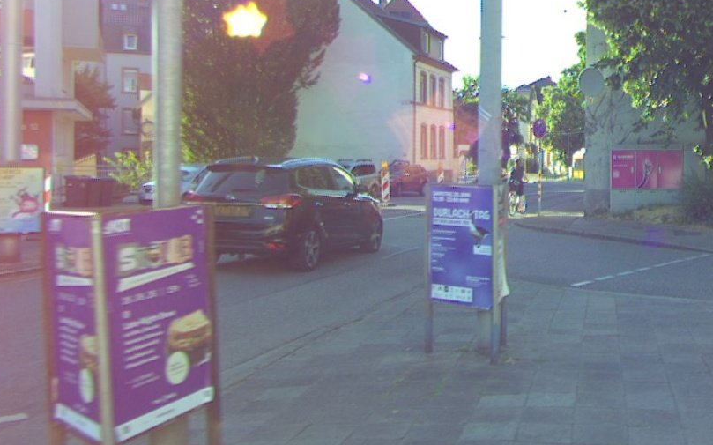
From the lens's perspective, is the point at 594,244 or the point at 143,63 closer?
the point at 594,244

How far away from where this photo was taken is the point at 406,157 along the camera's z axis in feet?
169

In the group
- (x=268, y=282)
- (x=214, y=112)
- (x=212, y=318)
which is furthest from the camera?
(x=214, y=112)

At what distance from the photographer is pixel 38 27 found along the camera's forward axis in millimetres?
35771

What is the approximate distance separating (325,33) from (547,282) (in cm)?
3857

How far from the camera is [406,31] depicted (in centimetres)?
5286

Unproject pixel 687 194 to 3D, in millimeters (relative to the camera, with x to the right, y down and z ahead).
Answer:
(7575, -588, 19136)

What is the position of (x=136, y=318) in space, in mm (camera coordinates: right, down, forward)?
(-2036, 866, 9053)

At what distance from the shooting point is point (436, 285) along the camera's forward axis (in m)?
6.72

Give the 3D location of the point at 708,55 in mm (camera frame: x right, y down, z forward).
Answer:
(8623, -3952, 20267)

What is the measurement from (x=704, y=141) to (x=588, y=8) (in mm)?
6609

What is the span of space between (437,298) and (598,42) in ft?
61.8

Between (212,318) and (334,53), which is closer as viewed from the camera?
(212,318)

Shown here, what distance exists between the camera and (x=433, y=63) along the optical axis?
54888mm

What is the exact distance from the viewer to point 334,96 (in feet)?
173

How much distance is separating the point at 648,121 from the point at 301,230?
12170mm

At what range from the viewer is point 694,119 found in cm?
2282

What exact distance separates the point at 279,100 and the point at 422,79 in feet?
35.8

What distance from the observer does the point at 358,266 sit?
1328cm

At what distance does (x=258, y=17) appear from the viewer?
43884 mm

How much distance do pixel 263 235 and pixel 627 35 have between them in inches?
415

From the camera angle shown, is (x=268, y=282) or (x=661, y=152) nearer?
(x=268, y=282)

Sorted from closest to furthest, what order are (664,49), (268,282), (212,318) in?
(212,318) < (268,282) < (664,49)
